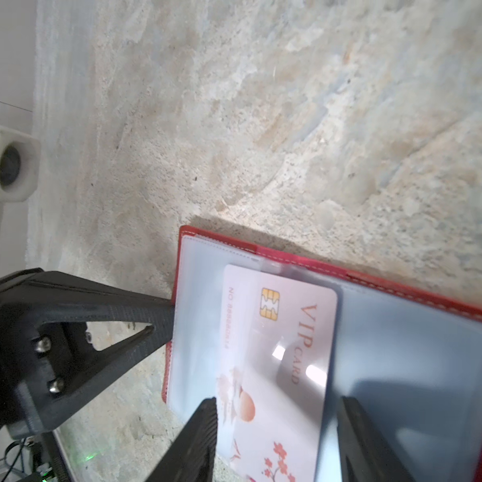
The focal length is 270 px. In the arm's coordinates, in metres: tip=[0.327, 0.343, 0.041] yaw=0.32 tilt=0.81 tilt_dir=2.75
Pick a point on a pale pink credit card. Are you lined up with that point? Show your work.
Pale pink credit card: at (281, 342)
Where the gripper would land if lowered vertically: (303, 394)
Error right in the picture ≈ -0.011 m
Error up in the picture ≈ 0.017 m
Picture right, in the arm's axes = (cos(yaw), sin(yaw)) = (cos(0.32), sin(0.32)) = (0.949, 0.315)
Picture up, in the arm's axes = (-sin(yaw), cos(yaw)) = (-0.315, 0.949)
Move = error right × picture right + error up × picture up = -0.011 × (0.949, 0.315) + 0.017 × (-0.315, 0.949) = (-0.016, 0.013) m
Target = tip + move = (0.327, 0.343) + (-0.016, 0.013) = (0.311, 0.356) m
Length of the move = √((-0.016)² + 0.013²) = 0.021 m
Lined up (within 0.02 m)? 0.021 ≥ 0.02, so no
